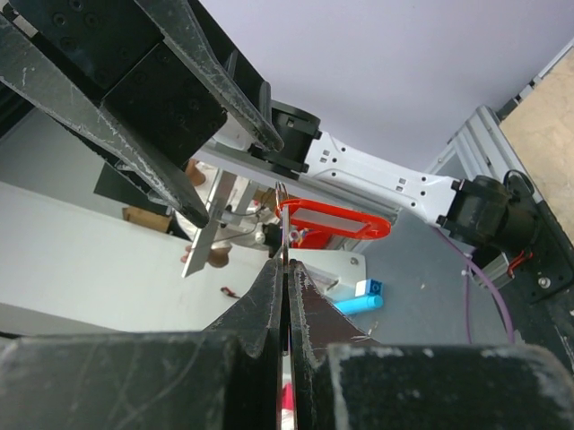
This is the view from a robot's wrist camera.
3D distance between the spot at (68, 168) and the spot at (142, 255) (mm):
987
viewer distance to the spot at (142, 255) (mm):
2786
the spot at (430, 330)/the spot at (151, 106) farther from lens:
spot at (430, 330)
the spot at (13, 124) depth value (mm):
3124
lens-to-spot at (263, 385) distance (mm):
47
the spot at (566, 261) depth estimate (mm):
475
